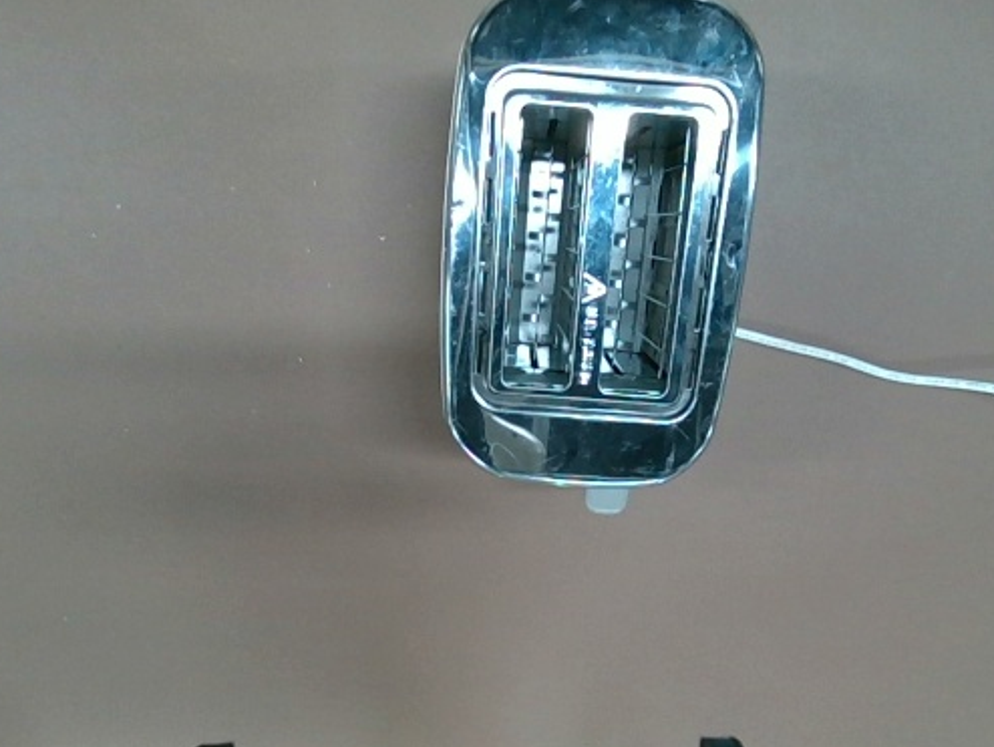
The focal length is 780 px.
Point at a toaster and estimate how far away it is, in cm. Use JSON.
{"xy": [600, 236], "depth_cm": 39.1}
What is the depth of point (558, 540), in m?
0.632
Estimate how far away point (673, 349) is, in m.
0.415
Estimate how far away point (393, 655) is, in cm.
66.2
